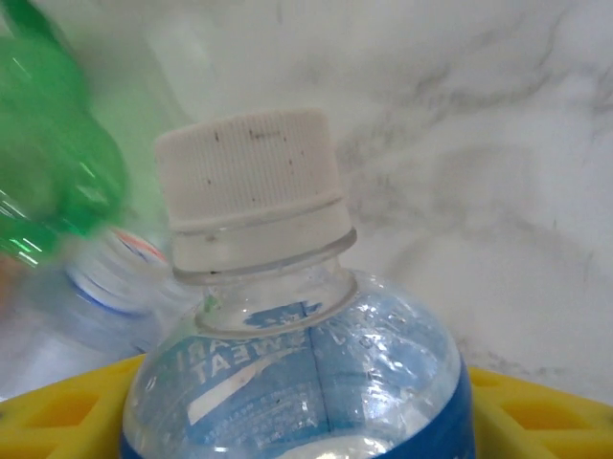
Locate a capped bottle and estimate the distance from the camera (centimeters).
(287, 316), 6.9 cm
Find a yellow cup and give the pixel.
I can't see the yellow cup here.
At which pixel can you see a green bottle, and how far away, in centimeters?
(48, 163), 12.4 cm
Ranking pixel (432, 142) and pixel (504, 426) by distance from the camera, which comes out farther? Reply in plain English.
Pixel (432, 142) is further.
